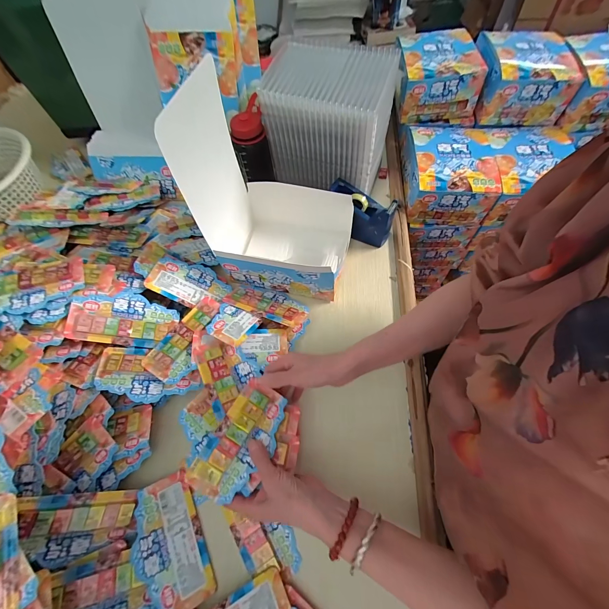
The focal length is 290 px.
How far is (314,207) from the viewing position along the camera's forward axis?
53.8 cm

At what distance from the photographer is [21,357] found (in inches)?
14.14

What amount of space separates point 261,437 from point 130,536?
21.5 cm

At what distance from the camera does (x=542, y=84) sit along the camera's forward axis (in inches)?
21.50

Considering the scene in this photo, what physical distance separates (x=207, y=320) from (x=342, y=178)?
14.05 inches

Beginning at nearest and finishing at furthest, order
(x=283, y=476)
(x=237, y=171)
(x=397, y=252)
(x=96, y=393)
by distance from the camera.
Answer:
(x=283, y=476), (x=96, y=393), (x=237, y=171), (x=397, y=252)

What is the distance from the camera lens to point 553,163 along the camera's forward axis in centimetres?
54.6

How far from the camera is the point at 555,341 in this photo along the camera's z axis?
0.184 meters

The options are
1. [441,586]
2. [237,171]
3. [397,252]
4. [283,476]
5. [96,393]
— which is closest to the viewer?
[441,586]

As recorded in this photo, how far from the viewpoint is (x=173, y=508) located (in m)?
0.389

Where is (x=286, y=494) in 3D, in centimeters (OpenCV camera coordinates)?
(-2.1, 21.4, 32.6)

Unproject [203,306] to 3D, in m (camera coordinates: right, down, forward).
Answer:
(-0.170, 0.004, 0.484)

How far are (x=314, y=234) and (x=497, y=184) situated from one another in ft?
1.156

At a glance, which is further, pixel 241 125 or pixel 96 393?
pixel 241 125

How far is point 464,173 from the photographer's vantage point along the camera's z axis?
546 mm

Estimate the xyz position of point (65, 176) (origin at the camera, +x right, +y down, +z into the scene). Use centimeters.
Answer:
(-58.7, -31.4, 71.1)

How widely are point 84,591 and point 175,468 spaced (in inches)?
5.76

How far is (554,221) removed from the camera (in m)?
0.209

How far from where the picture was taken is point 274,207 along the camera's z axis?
21.92 inches

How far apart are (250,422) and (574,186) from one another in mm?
397

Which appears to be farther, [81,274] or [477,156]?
[477,156]

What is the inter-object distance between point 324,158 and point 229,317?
1.086 feet

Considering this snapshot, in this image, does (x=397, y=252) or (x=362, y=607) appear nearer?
(x=362, y=607)
